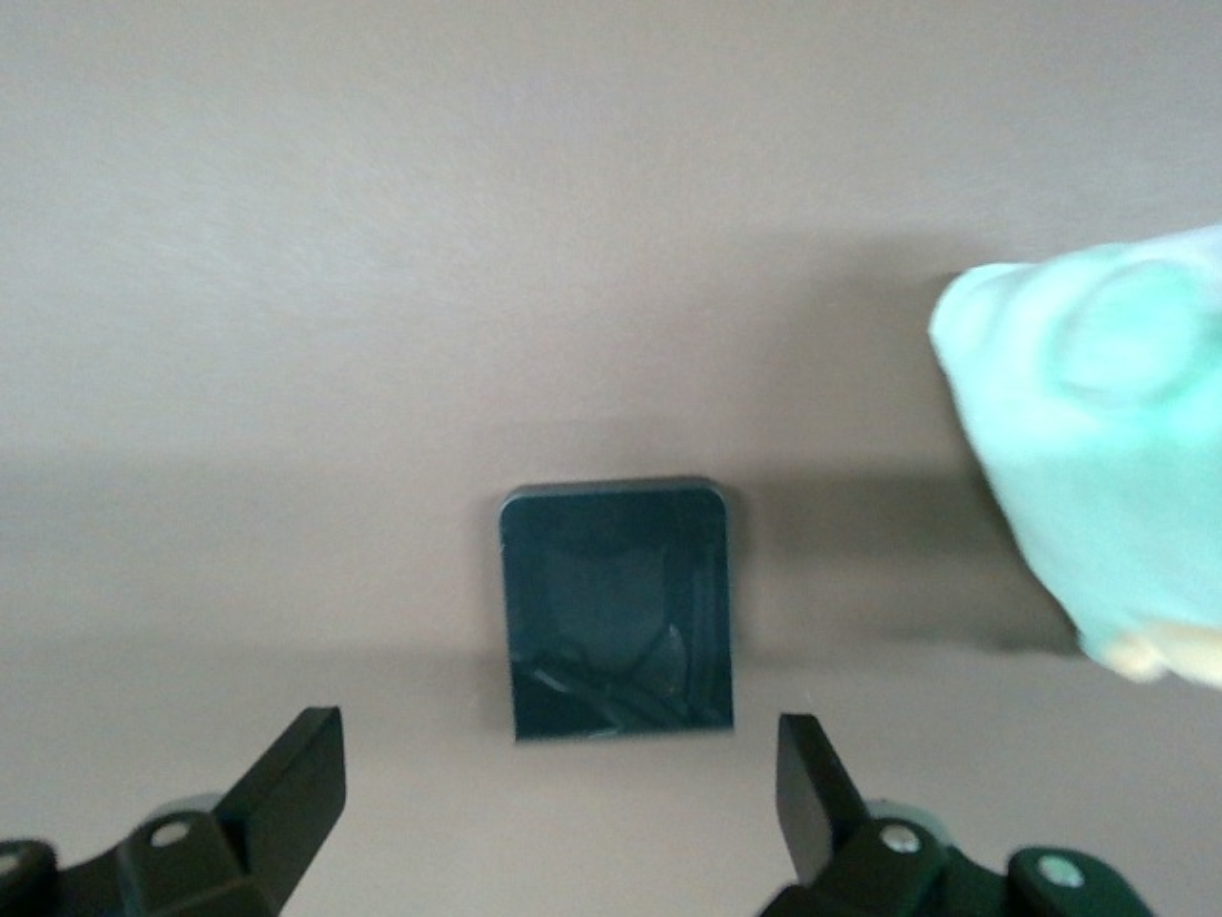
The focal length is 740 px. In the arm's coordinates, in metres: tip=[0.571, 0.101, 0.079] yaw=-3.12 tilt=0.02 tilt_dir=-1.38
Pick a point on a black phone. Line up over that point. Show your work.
Black phone: at (619, 606)
Spot straight below the gripper: (581, 621)
Gap right in the image ≈ 0.012 m
Gap up in the image ≈ 0.005 m
Image right, in the arm's axes = (cos(yaw), sin(yaw)) = (cos(-3.12), sin(-3.12)) = (-1.000, -0.022)
Image up, in the arm's axes = (-sin(yaw), cos(yaw)) = (0.022, -1.000)
Move = gap right * image right + gap up * image up = 0.012 * (-1.000, -0.022) + 0.005 * (0.022, -1.000) = (-0.012, -0.005) m
New position = tip + move = (0.571, 0.101) + (-0.012, -0.005) = (0.559, 0.096) m
Distance to move = sqrt((-0.012)^2 + (-0.005)^2) = 0.013 m
Lined up before the move (within 0.02 m)? 0.013 < 0.02, so yes
